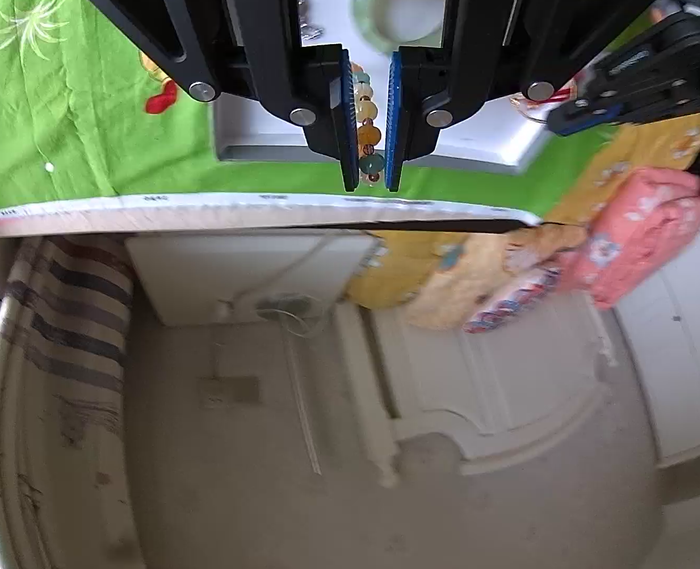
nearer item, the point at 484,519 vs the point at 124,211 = The point at 124,211.
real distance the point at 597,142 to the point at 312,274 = 0.634m.
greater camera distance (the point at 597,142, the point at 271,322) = The point at 271,322.
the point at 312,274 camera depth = 0.757m.
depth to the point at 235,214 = 0.306m.
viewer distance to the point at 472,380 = 1.035m.
